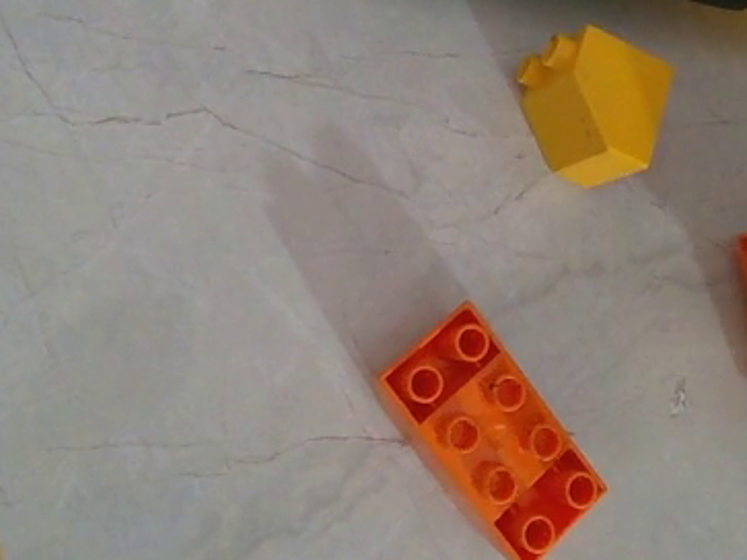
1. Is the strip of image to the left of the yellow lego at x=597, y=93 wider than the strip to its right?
Yes
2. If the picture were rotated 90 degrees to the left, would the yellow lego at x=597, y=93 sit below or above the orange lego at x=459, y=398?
Above
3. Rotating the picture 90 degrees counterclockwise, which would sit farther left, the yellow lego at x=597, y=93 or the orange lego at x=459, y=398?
The yellow lego
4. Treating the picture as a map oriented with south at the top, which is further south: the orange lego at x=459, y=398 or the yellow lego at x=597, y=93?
The yellow lego
